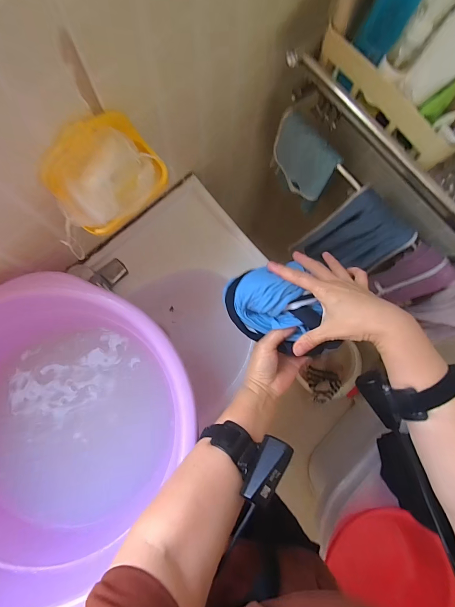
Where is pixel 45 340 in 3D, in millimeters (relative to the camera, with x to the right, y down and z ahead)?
(-309, 62, 513)

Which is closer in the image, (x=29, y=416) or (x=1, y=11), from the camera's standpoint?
(x=1, y=11)

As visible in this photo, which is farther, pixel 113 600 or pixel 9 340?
pixel 9 340

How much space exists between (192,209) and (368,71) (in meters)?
0.371

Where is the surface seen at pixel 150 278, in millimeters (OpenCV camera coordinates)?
(-173, -57, 678)

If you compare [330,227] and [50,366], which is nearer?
[50,366]

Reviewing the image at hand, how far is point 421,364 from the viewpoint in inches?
12.88

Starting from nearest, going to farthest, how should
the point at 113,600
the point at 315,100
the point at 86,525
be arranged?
the point at 113,600
the point at 86,525
the point at 315,100

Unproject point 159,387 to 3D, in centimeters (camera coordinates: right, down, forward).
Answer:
(-12.0, 14.9, 53.7)

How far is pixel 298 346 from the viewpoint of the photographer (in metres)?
0.397

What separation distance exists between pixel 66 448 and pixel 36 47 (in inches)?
21.80

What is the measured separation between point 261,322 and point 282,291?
62 mm

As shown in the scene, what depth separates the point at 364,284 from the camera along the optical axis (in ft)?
1.373

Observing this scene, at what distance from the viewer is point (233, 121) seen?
565 mm

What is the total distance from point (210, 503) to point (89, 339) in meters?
0.340

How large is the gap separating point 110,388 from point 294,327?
13.69 inches

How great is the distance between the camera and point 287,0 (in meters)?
0.444

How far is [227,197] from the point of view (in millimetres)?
921

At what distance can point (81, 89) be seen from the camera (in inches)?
12.70

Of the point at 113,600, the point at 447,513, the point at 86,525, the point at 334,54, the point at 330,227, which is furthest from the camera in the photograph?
the point at 330,227

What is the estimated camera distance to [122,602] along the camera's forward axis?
0.223m

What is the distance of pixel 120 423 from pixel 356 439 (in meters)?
0.886

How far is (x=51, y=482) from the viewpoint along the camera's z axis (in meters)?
0.510
